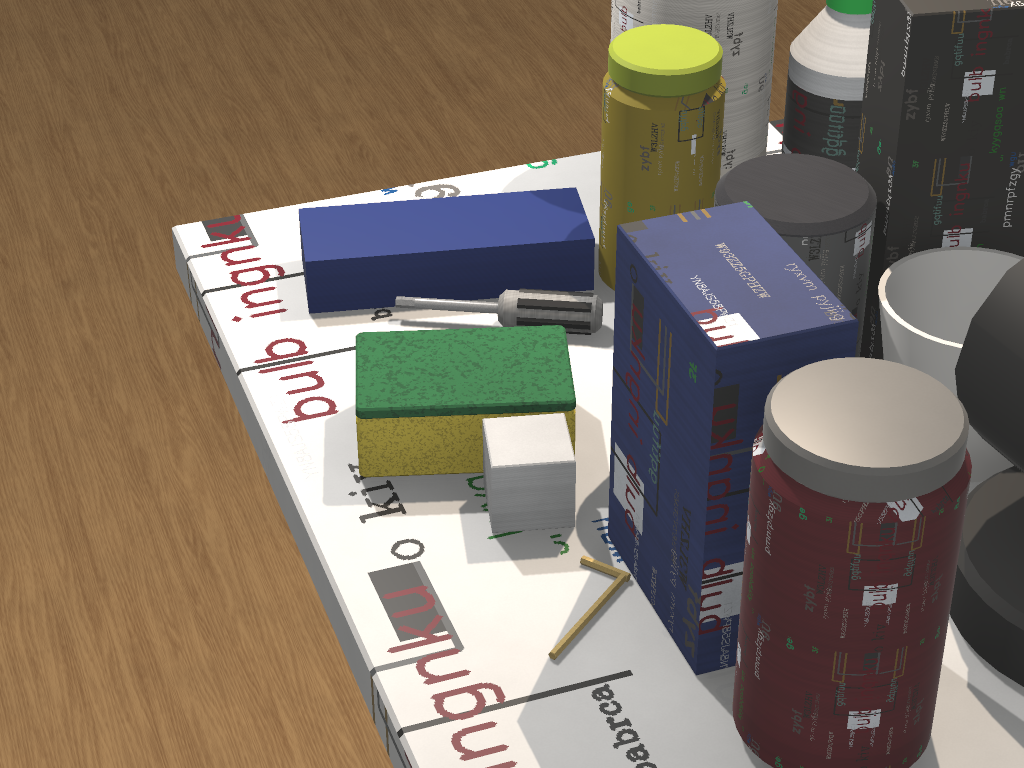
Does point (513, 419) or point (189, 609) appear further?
point (189, 609)

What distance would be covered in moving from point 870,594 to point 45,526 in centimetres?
136.1

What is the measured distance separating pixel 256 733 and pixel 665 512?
3.170 feet

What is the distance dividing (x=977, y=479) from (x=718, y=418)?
226mm

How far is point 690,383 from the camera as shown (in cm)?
76.6

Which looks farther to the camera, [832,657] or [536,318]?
[536,318]

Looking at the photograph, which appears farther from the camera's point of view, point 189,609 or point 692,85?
point 189,609

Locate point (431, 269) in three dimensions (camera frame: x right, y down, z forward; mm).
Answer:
(-41, -59, 1048)

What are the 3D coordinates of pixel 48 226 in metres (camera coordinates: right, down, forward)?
(-0.551, -0.187, 2.419)

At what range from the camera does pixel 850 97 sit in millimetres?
1073

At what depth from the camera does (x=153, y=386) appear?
214.1 cm

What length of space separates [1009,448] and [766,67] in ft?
1.118

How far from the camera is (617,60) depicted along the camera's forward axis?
0.992 meters

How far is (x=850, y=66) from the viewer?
1.067 metres

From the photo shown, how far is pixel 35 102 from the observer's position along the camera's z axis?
268.9 cm

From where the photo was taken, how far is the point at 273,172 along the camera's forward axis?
99.50 inches

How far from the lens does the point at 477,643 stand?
2.762ft
